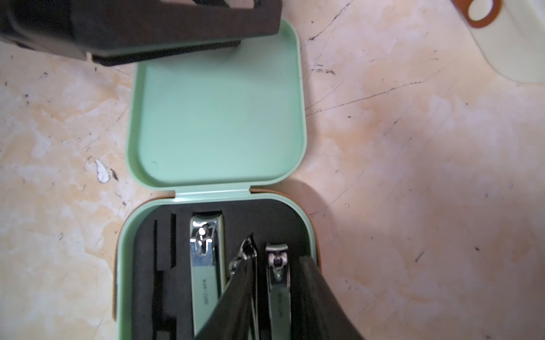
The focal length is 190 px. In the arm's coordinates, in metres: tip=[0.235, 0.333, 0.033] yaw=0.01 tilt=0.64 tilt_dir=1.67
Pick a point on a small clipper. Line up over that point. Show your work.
Small clipper: pixel (278, 282)
Where the gripper would land: (275, 269)
Gap right in the image: about 0.001 m
Gap up in the image: about -0.007 m
Image right, in the arm's axes = (cos(yaw), sin(yaw)) = (cos(0.01), sin(0.01)) = (1.000, 0.010)
Image up, in the arm's axes = (-sin(yaw), cos(yaw)) = (-0.010, 1.000)
Move = gap right * image right + gap up * image up = 0.001 * (1.000, 0.010) + (-0.007) * (-0.010, 1.000) = (0.001, -0.007) m
Target = tip + move = (0.235, 0.333) + (0.001, -0.007) = (0.236, 0.326) m
Distance to move = sqrt(0.001^2 + (-0.007)^2) = 0.007 m
Already lined up (within 0.02 m)? 0.007 < 0.02, so yes
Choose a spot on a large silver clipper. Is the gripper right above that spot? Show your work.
Large silver clipper: pixel (205, 265)
Where the gripper would land: (275, 269)
Gap right in the image: about -0.039 m
Gap up in the image: about 0.001 m
Image right, in the arm's axes = (cos(yaw), sin(yaw)) = (cos(0.01), sin(0.01)) = (1.000, 0.010)
Image up, in the arm's axes = (-sin(yaw), cos(yaw)) = (-0.010, 1.000)
Move = gap right * image right + gap up * image up = -0.039 * (1.000, 0.010) + 0.001 * (-0.010, 1.000) = (-0.039, 0.001) m
Target = tip + move = (0.235, 0.333) + (-0.039, 0.001) = (0.196, 0.334) m
Distance to move = sqrt((-0.039)^2 + 0.001^2) = 0.039 m
Lined up (within 0.02 m)? 0.039 >= 0.02, so no
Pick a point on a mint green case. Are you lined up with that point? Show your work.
Mint green case: pixel (217, 117)
Where the gripper would land: (275, 269)
Gap right in the image: about -0.037 m
Gap up in the image: about 0.082 m
Image right, in the arm's axes = (cos(yaw), sin(yaw)) = (cos(0.01), sin(0.01)) = (1.000, 0.010)
Image up, in the arm's axes = (-sin(yaw), cos(yaw)) = (-0.010, 1.000)
Move = gap right * image right + gap up * image up = -0.037 * (1.000, 0.010) + 0.082 * (-0.010, 1.000) = (-0.038, 0.082) m
Target = tip + move = (0.235, 0.333) + (-0.038, 0.082) = (0.197, 0.415) m
Distance to move = sqrt((-0.038)^2 + 0.082^2) = 0.090 m
Lined up (within 0.02 m)? 0.090 >= 0.02, so no
